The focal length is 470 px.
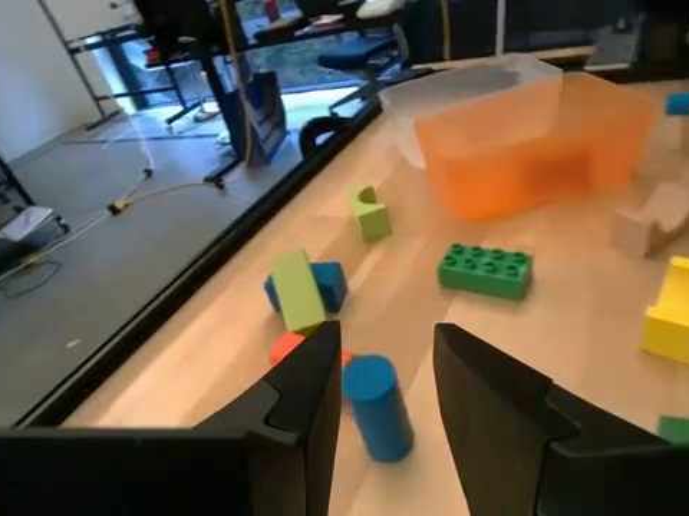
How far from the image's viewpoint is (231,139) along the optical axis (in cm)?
304.2

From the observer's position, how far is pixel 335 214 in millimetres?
510

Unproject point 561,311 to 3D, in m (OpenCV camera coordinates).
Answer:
(0.150, 0.037, 0.323)

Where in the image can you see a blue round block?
(375, 409)

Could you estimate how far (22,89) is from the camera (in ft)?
12.70

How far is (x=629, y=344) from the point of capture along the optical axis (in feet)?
0.95

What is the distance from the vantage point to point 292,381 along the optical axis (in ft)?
0.24

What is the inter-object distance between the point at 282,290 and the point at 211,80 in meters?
2.80

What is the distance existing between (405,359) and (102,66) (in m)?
4.95

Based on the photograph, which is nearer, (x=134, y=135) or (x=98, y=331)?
(x=98, y=331)

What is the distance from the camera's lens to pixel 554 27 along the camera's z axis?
8.025 ft

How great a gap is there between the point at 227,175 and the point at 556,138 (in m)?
2.78

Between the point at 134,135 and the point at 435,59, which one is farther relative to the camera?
the point at 134,135

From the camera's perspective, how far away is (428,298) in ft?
1.20

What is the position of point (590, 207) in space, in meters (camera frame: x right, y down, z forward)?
(0.215, -0.044, 0.410)

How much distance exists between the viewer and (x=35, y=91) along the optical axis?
3.97 m

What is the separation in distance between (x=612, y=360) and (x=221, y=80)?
2.95 meters

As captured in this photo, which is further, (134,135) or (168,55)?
(134,135)
